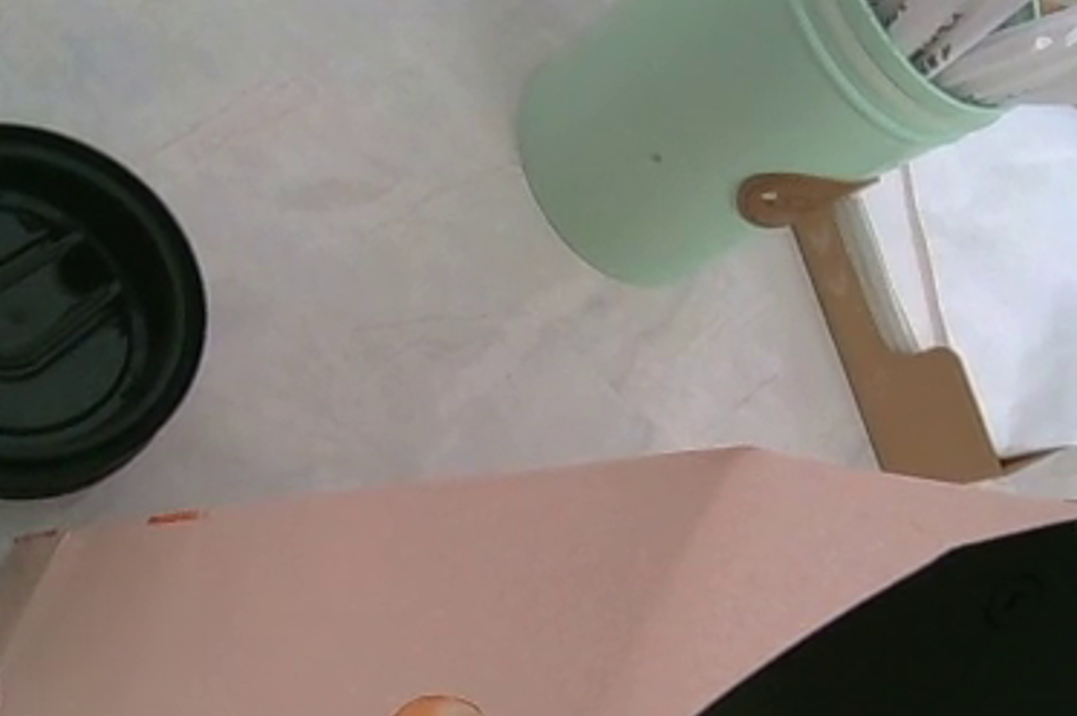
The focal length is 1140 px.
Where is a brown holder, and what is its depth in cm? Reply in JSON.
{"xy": [873, 353], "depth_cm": 51.4}
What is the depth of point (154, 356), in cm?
30.5
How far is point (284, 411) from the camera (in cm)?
36.9
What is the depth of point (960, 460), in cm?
49.9
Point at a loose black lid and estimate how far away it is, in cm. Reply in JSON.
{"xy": [44, 350], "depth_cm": 29.8}
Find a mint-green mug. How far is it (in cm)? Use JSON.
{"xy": [740, 108], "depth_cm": 36.5}
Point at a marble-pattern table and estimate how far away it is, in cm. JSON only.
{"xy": [350, 151], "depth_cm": 40.2}
